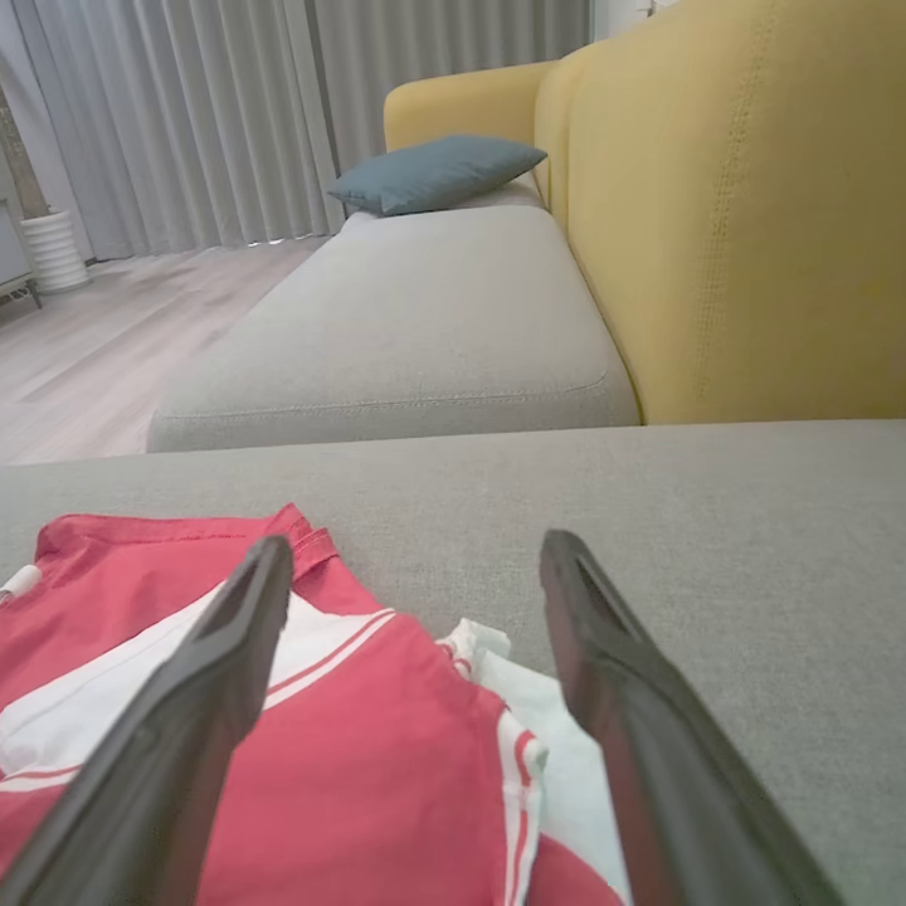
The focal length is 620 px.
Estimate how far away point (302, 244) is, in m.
3.495
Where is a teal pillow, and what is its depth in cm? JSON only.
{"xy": [420, 178], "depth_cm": 158.4}
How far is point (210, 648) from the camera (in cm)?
8.4
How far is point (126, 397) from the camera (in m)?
1.750
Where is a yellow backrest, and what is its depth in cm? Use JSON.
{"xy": [839, 155], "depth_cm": 43.3}
